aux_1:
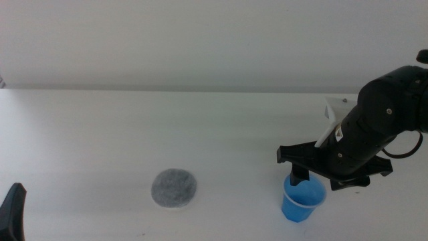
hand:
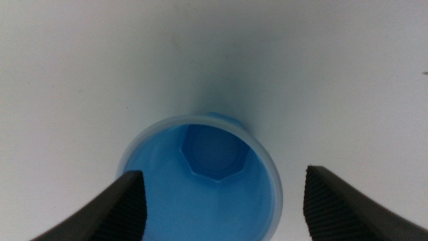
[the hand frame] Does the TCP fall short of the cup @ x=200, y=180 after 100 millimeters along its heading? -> no
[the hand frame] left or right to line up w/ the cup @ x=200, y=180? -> left
